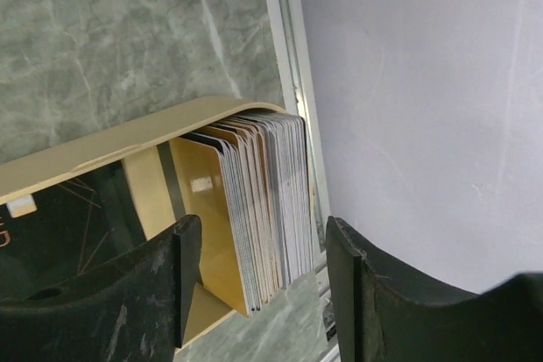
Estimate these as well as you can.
Prompt: Suppose you trimmed away the left half of the picture. Would most of the dark card seen at (x=40, y=231) remain?
Options: yes | no
Response: no

Prompt: Someone behind the camera has a finger on the dark card seen at (x=40, y=231). Should I tell them to slide it right or left to reach the credit cards seen at (x=267, y=202)?
Options: left | right
Response: right

